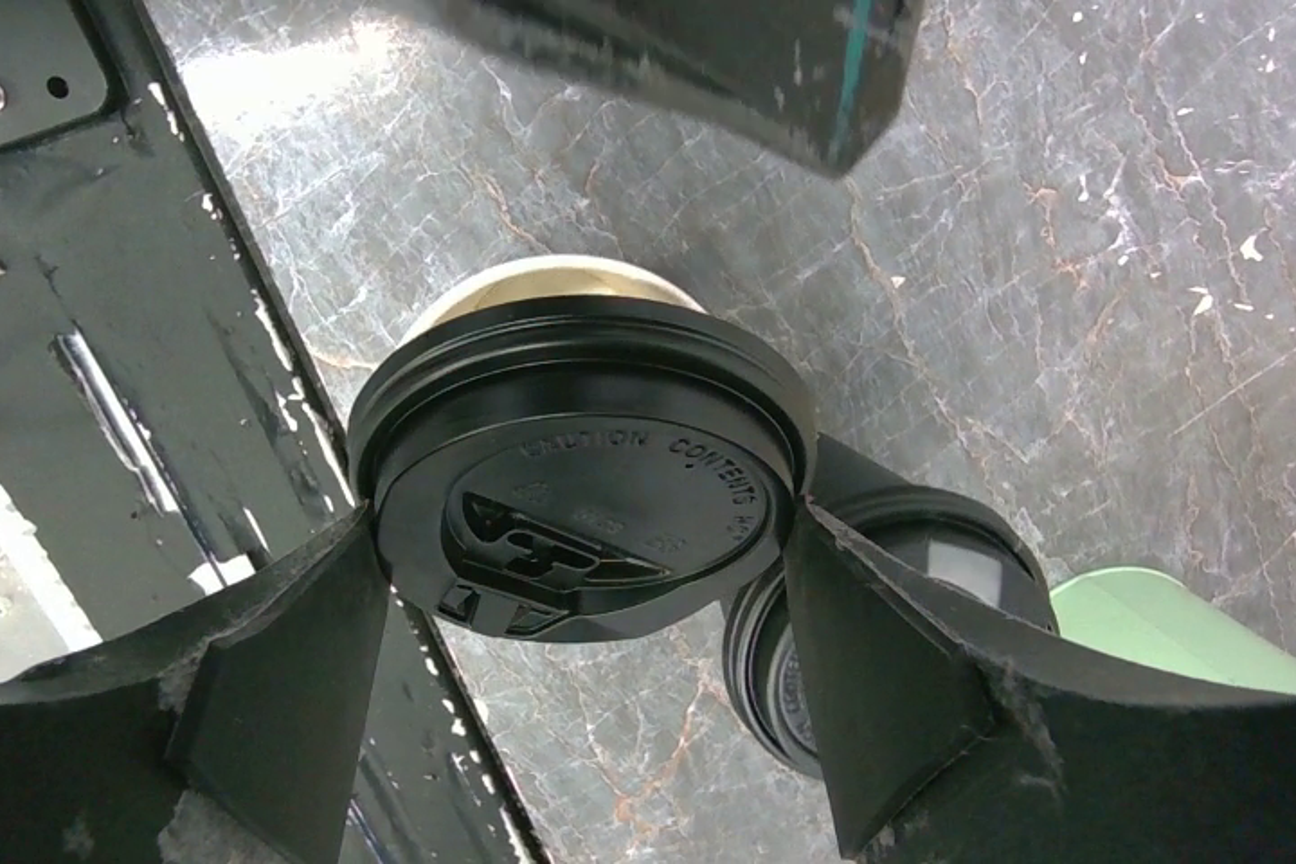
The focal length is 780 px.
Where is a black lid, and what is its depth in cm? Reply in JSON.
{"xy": [582, 427], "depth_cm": 11.8}
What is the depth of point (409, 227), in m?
0.266
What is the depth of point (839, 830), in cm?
12.1
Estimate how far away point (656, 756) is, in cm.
35.2
